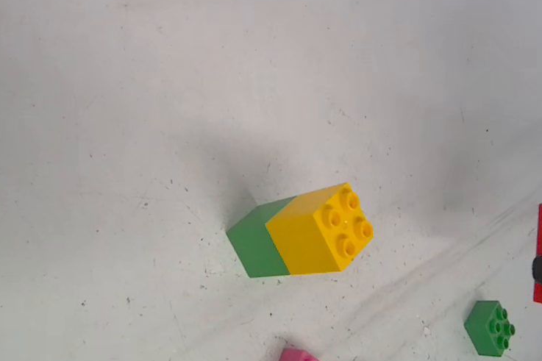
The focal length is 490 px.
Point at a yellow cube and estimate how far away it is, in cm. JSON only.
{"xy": [318, 230], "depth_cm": 24.2}
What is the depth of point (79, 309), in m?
0.25
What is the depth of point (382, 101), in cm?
40.6
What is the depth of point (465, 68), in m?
0.48
